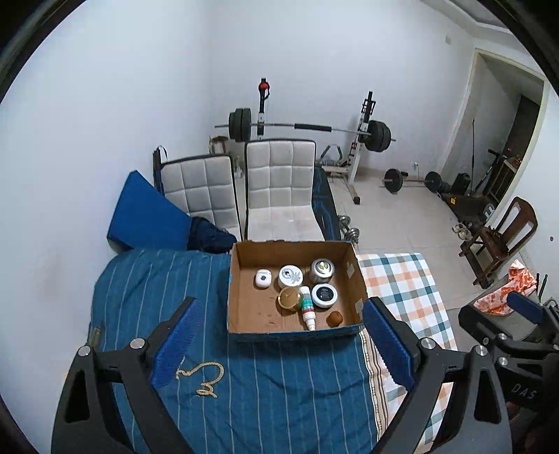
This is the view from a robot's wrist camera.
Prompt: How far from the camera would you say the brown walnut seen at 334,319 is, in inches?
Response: Approx. 20.8in

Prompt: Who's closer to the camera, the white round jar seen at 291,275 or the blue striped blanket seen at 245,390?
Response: The blue striped blanket

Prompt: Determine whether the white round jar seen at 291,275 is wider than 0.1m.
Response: No

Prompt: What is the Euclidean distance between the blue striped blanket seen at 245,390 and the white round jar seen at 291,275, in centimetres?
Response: Approx. 33.7cm

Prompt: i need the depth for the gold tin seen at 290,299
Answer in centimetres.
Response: Approx. 54.9cm

